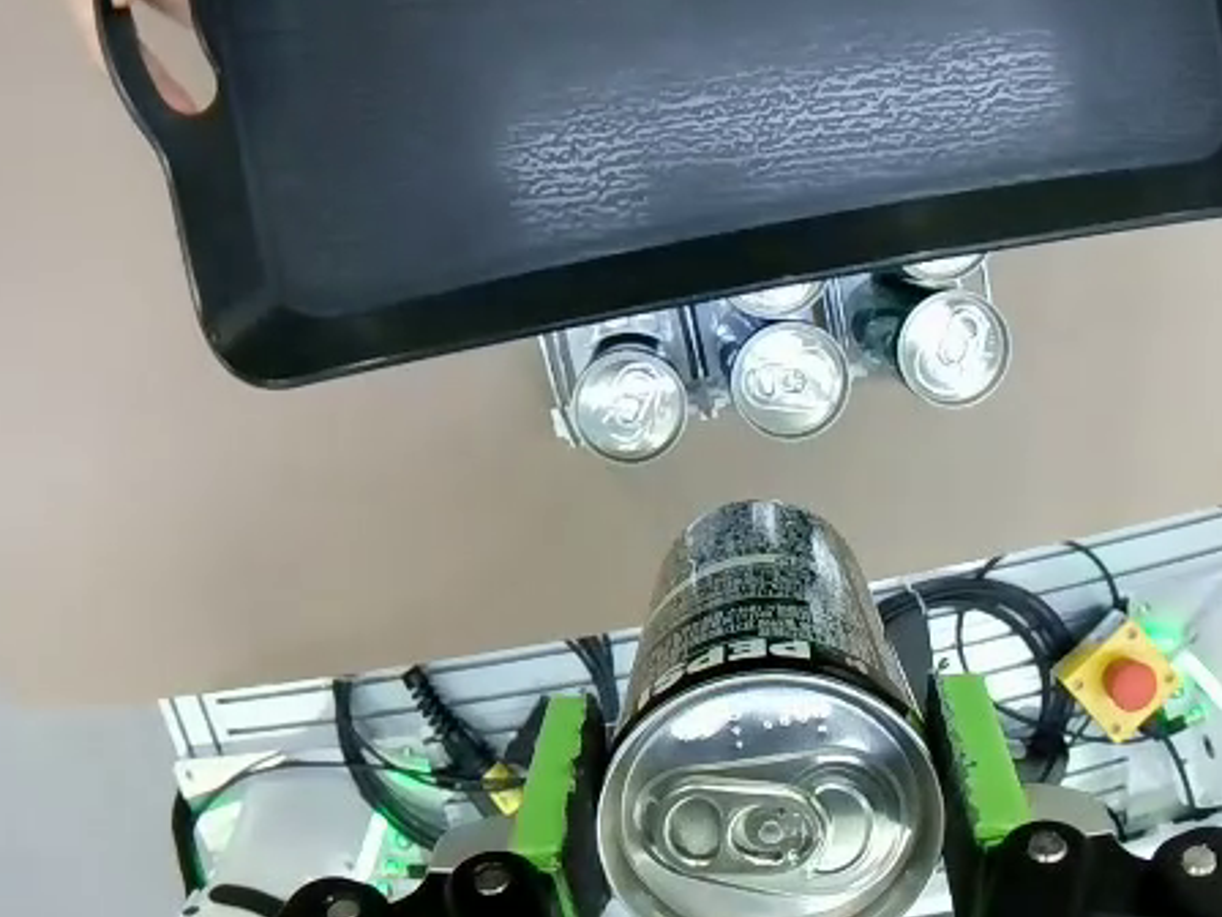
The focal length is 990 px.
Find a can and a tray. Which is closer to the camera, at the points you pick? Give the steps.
Can: pixel (786, 369), depth ≈ 42.1 cm
Tray: pixel (568, 64), depth ≈ 30.2 cm
Compare the depths: 30.2 < 42.1
Closer to the camera: tray
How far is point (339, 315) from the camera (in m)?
0.330
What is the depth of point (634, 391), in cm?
43.7
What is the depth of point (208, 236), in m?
0.299
